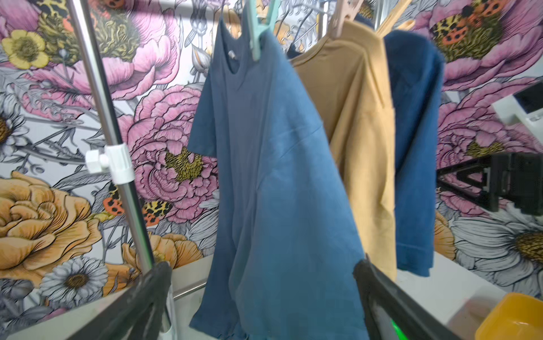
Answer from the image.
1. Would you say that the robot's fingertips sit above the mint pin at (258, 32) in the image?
no
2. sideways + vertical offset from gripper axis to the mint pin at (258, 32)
7 mm to the left, 110 mm up
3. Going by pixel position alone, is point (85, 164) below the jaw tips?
no
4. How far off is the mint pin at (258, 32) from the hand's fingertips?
181 mm
